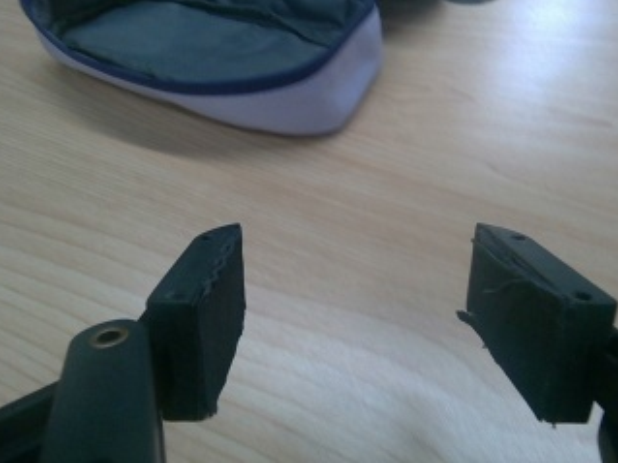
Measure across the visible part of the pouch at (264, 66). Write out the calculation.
Real size ~ 18.0 cm
Edge pixels: (70, 66), (378, 66)
Apparent size = 378 - 70 = 308 px
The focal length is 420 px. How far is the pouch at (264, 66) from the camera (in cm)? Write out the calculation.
Depth = focal length * real size / apparent size = 420 * 18.0 / 308 = 24.5 cm
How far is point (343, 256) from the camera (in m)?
0.183
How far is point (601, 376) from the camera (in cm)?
7.1
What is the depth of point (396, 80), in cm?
25.4
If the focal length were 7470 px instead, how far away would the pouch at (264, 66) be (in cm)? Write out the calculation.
Depth = focal length * real size / apparent size = 7470 * 18.0 / 308 = 436.6 cm
